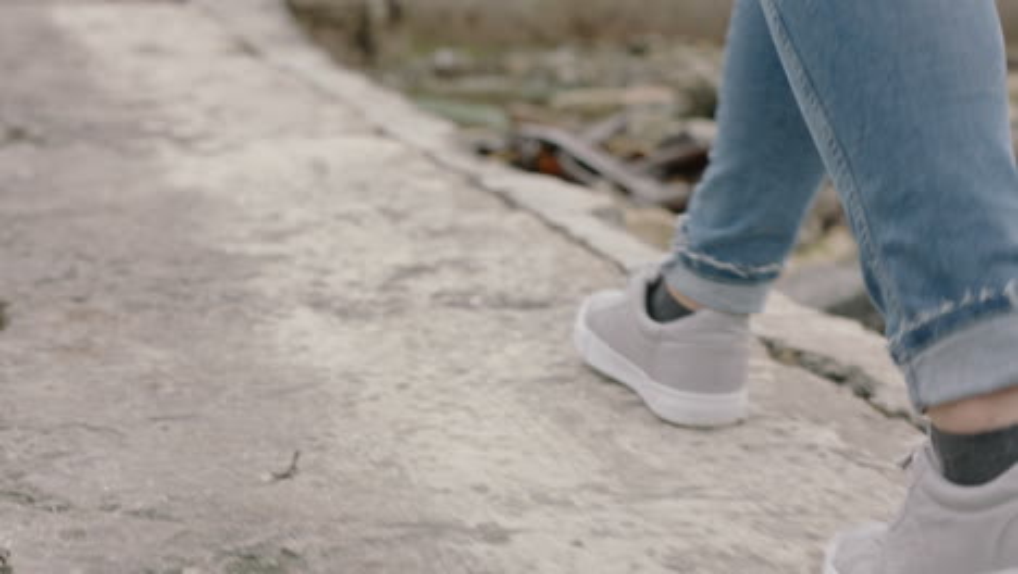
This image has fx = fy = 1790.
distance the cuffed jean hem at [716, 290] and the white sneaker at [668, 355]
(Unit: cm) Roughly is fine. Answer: The direct distance between the cuffed jean hem at [716, 290] and the white sneaker at [668, 355] works out to 12 centimetres.
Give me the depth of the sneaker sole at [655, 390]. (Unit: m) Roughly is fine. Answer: From the viewpoint of this photo, the sneaker sole at [655, 390] is 2.20 metres away.
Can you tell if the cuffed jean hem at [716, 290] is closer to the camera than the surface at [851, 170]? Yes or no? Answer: No.
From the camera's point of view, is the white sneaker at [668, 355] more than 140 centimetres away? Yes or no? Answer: Yes.
